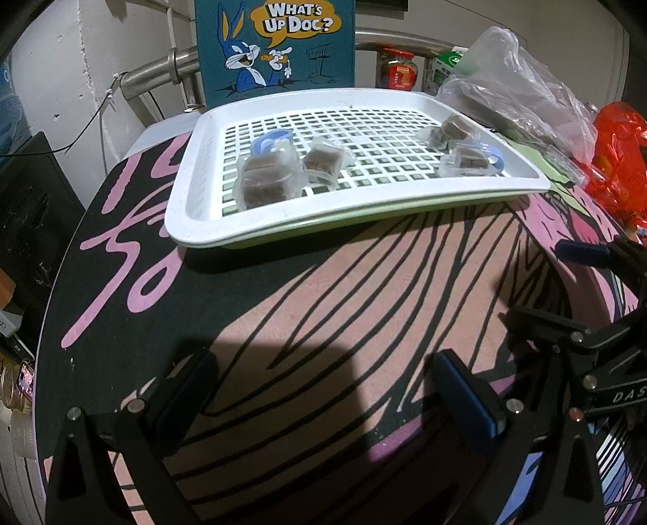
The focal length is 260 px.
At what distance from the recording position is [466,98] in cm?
33.3

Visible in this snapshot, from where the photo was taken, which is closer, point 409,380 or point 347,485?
point 347,485

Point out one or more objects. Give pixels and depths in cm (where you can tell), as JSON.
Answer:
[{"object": "blue clip", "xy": [267, 139], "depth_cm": 19.1}, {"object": "orange bag", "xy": [623, 160]}, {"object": "cartoon-printed table", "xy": [328, 287], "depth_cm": 13.9}, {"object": "clear plastic bag", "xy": [518, 80]}, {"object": "white slotted tray", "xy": [193, 190], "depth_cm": 15.1}]

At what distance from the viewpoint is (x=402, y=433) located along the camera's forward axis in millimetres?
89

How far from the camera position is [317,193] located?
0.567 ft

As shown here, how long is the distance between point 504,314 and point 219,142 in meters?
0.297

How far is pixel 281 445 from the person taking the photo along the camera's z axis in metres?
0.087

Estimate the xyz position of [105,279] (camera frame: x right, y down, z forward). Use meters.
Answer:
(-0.162, 0.010, 0.141)

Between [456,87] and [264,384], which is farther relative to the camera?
[456,87]

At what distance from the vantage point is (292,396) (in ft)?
0.333

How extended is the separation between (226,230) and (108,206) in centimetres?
20.7

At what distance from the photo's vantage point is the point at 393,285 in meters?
0.139

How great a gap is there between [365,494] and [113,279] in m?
0.200

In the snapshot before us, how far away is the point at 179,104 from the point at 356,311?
0.699m

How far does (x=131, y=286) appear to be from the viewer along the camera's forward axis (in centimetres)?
13.8

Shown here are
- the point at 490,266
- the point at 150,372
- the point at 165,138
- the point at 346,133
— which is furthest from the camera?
the point at 165,138

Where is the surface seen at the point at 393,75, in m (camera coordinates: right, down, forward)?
(0.142, -0.387, 0.416)

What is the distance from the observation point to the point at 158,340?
11.6 centimetres
